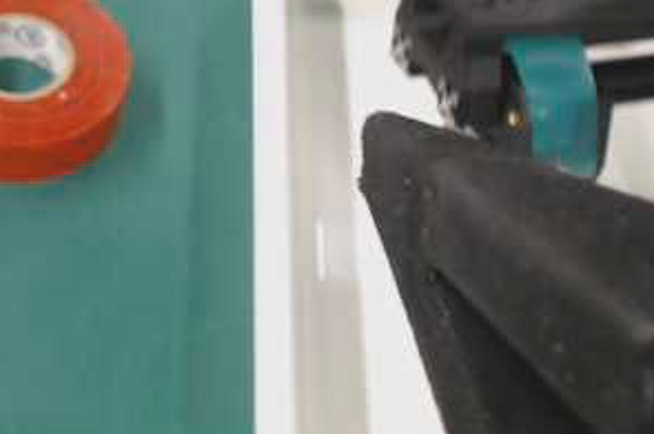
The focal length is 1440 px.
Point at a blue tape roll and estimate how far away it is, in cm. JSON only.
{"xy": [553, 63], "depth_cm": 32.9}
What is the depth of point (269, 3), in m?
0.45
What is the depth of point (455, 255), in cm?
12.3
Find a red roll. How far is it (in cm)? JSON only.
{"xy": [5, 136], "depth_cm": 43.2}
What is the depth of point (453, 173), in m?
0.12
